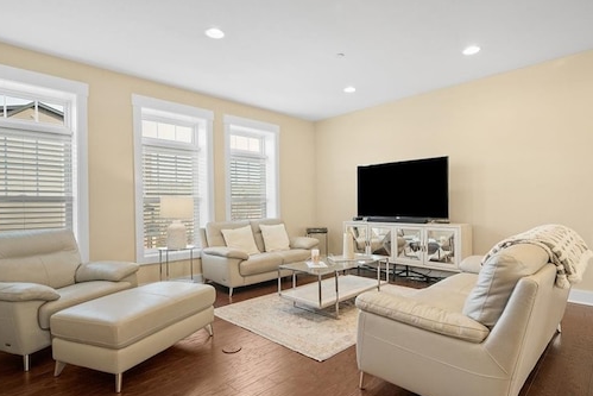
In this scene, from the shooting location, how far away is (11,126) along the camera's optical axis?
342cm

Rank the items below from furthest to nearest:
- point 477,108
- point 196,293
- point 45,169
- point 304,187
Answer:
point 304,187, point 477,108, point 45,169, point 196,293

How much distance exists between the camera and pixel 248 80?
14.1 ft

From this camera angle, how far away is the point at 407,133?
16.4 feet

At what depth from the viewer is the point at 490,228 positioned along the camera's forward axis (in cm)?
413

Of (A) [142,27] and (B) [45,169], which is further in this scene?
(B) [45,169]

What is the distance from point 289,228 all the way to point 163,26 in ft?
12.5

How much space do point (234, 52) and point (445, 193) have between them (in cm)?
316

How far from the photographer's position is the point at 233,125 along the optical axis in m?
5.27

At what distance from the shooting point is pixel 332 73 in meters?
4.08

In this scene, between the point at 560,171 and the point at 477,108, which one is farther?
the point at 477,108

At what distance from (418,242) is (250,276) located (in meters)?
2.35

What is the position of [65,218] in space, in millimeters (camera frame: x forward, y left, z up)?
(3749, 2616, -236)

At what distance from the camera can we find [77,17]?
2898 mm

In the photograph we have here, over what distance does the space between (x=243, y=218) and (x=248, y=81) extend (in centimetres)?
222

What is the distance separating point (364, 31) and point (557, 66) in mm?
2402

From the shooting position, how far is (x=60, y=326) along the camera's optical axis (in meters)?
2.14

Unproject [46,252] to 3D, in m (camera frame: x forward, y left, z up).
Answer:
(3.04, 2.30, -0.51)

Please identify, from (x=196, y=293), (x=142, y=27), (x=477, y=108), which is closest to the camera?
(x=196, y=293)

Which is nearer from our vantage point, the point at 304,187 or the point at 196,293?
the point at 196,293

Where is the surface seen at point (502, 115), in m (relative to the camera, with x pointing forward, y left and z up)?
(4.05, -2.64, 1.05)

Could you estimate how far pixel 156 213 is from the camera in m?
4.44

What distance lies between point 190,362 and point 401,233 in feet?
10.7
